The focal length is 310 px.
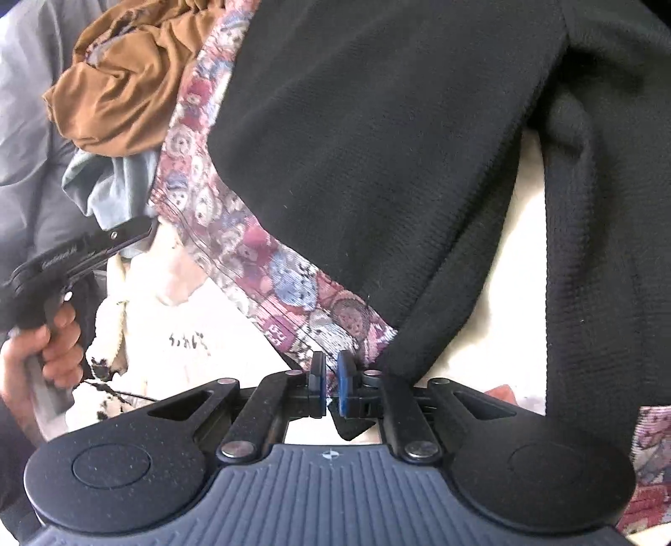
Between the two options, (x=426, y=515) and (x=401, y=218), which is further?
(x=401, y=218)

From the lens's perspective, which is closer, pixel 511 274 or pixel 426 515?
pixel 426 515

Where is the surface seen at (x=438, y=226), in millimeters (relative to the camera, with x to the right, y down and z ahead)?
(39, -22, 111)

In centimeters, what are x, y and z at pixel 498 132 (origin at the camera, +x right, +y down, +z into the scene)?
(5.8, -5.3, 8.9)

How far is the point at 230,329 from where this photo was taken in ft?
0.793

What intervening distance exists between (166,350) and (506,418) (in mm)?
354

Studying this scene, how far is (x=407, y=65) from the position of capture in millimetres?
112

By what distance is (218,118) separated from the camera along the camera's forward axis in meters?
0.239

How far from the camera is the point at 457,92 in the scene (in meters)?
0.097

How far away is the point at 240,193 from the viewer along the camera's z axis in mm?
206

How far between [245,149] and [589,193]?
19.9 centimetres

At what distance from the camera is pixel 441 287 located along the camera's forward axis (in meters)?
0.114

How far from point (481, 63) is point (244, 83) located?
19.9 centimetres

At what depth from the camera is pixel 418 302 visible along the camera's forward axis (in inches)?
4.75

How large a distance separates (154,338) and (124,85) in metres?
0.338

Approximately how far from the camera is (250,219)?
8.00 inches

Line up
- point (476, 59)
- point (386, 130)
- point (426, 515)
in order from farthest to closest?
point (386, 130) → point (476, 59) → point (426, 515)

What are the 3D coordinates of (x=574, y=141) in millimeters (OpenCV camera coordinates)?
(80, -47, 72)

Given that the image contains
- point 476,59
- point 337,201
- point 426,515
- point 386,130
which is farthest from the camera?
point 337,201

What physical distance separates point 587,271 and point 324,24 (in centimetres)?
20.2

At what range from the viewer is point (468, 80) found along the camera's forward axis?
0.093m

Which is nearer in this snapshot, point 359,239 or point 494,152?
point 494,152

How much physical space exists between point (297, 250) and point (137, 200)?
29.2cm
